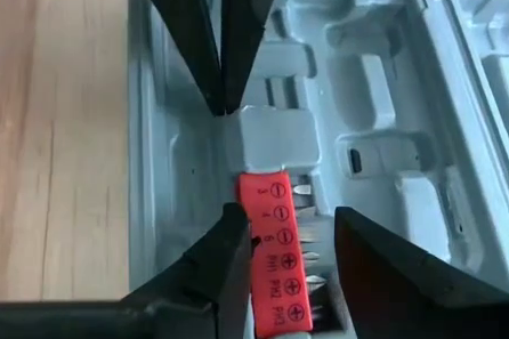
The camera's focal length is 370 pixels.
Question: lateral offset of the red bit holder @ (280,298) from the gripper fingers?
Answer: Left 5 millimeters.

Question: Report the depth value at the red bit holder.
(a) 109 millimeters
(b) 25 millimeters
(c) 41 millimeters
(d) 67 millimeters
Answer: a

